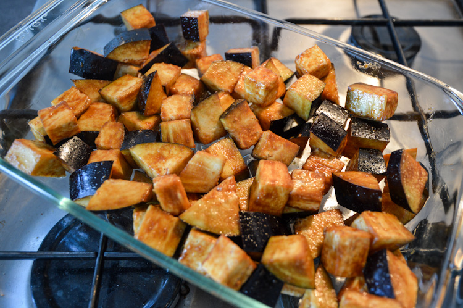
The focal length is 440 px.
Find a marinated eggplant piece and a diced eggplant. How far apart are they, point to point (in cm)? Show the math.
Marinated eggplant piece: pixel (120, 194), depth: about 25.1 cm
Diced eggplant: pixel (406, 181), depth: about 26.3 cm
Difference in the image plane: about 17.0 cm
Depth difference = 26.3 - 25.1 = 1.2 cm
Straight-line distance = sqrt(difference in the image plane^2 + depth difference^2) = sqrt(17.0^2 + 1.2^2) = 17.0 cm
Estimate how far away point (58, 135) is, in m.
0.283
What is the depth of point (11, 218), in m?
0.302
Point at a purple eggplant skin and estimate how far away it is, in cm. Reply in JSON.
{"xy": [356, 196], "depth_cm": 26.1}
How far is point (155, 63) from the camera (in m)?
0.330
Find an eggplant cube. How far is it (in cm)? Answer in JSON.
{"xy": [383, 230], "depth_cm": 23.7}
